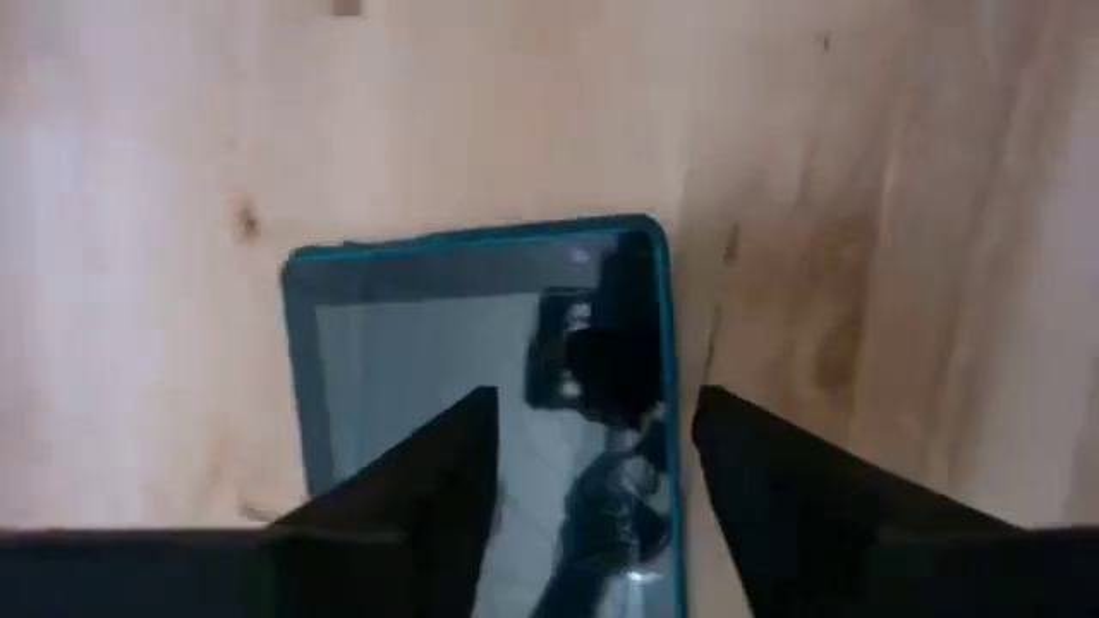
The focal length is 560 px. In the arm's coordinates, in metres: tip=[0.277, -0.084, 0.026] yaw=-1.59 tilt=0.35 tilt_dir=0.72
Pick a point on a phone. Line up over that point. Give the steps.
Phone: at (521, 309)
Where the gripper would land: (632, 366)
Gap right in the image ≈ -0.033 m
Gap up in the image ≈ 0.015 m
Image right, in the arm's axes = (cos(yaw), sin(yaw)) = (cos(-1.59), sin(-1.59)) = (-0.019, -1.000)
Image up, in the arm's axes = (-sin(yaw), cos(yaw)) = (1.000, -0.019)
Move = gap right × image right + gap up × image up = -0.033 × (-0.019, -1.000) + 0.015 × (1.000, -0.019) = (0.016, 0.033) m
Goal = tip + move = (0.277, -0.084) + (0.016, 0.033) = (0.293, -0.051) m
Length of the move = √(0.016² + 0.033²) = 0.037 m
Lined up to begin with (within 0.02 m)? 0.037 ≥ 0.02, so no
